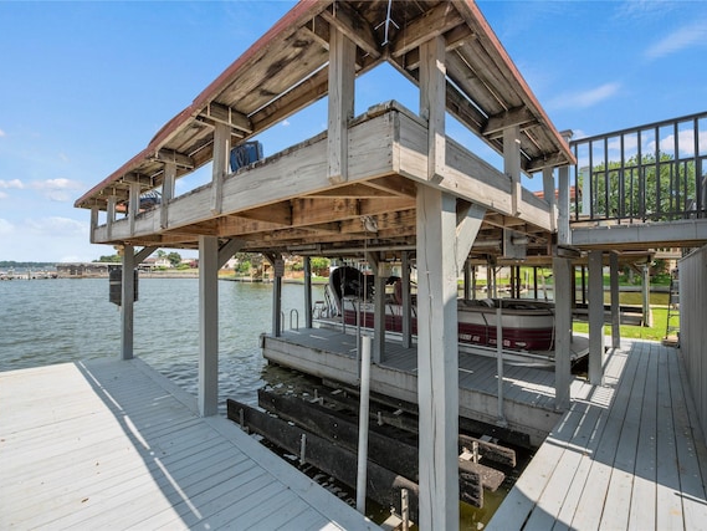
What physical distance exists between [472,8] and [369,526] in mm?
3427

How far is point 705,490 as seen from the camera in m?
2.62

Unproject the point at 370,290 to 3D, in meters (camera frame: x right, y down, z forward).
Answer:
(0.67, 0.91, 12.15)

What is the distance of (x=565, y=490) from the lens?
277 centimetres

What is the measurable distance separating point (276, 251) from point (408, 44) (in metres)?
7.44

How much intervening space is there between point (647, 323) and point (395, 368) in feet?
34.4

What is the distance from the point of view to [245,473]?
335 centimetres

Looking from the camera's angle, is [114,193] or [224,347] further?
[224,347]

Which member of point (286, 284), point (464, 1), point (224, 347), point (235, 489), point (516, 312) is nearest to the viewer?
point (464, 1)

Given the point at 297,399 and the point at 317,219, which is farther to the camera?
the point at 297,399

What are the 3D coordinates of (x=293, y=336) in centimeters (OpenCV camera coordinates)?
(-176, 212, 1005)

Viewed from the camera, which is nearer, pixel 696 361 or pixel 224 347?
pixel 696 361

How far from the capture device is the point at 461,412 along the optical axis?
554 centimetres

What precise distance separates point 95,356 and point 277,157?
12049 millimetres

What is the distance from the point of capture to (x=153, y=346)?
1207cm

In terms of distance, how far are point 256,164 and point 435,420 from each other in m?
2.10

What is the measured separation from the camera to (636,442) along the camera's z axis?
11.5ft

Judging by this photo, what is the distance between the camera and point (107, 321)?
17786 mm

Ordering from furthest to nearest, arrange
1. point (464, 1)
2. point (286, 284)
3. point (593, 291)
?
point (286, 284) > point (593, 291) > point (464, 1)

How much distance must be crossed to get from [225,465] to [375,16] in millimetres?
4052

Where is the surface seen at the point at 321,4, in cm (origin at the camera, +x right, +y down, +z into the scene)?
(-14, -116, 149)

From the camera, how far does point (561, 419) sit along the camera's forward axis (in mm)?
4172

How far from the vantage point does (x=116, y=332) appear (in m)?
15.0
